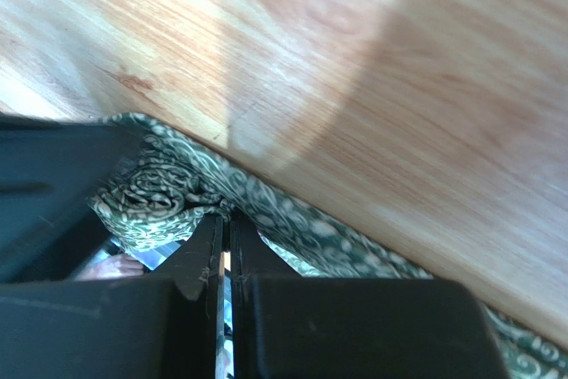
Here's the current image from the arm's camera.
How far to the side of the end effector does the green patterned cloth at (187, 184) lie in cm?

Left 1.6cm

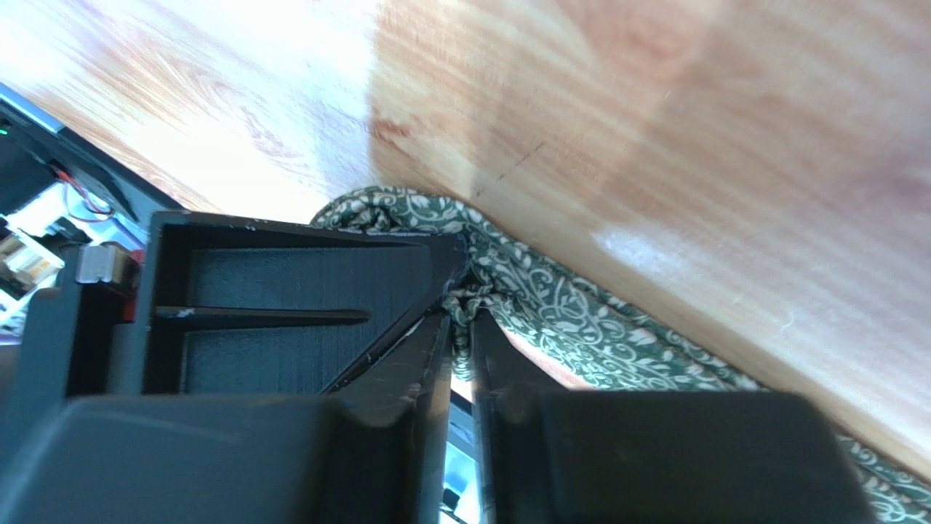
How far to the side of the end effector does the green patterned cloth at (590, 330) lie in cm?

Right 3.8cm

